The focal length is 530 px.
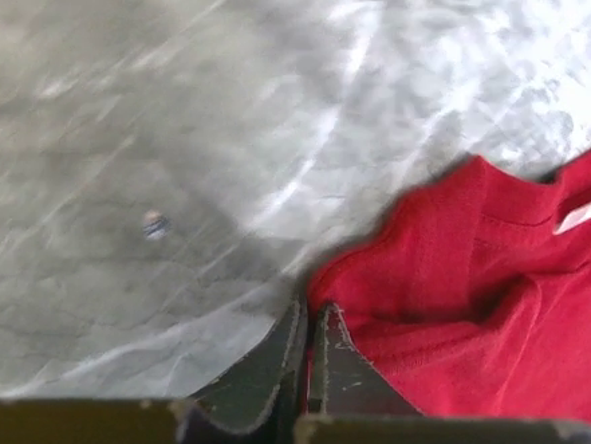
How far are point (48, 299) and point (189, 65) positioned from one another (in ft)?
0.194

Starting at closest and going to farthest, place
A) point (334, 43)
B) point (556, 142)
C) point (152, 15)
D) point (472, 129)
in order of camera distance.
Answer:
1. point (152, 15)
2. point (334, 43)
3. point (472, 129)
4. point (556, 142)

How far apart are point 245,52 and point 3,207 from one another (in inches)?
2.28

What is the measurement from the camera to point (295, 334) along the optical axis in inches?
4.48

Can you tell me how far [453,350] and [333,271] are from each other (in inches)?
2.41

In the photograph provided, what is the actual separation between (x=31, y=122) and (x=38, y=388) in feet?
0.204

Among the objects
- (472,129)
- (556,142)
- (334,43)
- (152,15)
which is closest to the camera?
(152,15)

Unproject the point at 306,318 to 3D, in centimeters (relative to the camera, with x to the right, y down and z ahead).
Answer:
(0.3, 2.4, 13.2)

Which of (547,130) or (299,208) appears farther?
(547,130)

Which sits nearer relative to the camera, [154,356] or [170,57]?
[170,57]

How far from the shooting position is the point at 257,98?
0.122 meters

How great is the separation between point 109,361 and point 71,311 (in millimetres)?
18

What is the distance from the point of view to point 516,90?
16.3cm

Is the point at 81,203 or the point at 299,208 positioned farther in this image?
the point at 299,208

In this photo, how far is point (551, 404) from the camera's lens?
26.1 cm

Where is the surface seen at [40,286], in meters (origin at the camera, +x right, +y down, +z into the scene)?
(-0.054, 0.014, 0.115)

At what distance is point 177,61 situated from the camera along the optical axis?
11.0cm

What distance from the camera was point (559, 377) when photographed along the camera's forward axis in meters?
0.253

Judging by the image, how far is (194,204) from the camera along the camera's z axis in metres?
0.125

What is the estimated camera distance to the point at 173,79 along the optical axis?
0.112m

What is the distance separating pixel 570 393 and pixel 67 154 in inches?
10.76

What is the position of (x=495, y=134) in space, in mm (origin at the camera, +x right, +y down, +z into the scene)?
(65, -28, 167)

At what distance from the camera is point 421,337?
17.4 centimetres
